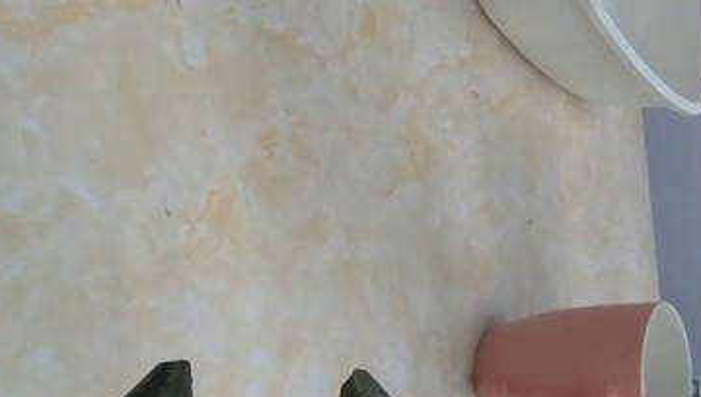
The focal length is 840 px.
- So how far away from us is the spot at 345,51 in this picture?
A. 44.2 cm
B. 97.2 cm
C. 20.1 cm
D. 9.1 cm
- A
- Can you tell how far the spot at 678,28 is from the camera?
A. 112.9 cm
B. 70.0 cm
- B
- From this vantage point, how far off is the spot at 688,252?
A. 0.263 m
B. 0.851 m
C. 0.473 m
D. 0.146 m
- B
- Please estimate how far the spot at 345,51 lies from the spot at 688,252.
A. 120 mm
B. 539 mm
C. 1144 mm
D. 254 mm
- B
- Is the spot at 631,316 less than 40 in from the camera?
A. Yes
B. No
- A
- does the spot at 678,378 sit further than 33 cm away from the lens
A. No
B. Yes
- B
